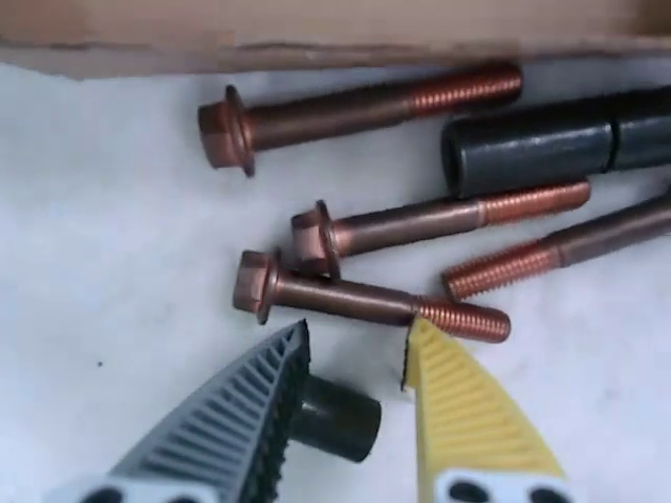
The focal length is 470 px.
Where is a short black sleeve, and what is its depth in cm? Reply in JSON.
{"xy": [336, 420], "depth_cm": 13.1}
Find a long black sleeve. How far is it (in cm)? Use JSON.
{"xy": [555, 152], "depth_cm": 11.8}
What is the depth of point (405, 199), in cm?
13.3
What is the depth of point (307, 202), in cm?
13.2
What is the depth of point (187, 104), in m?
0.124
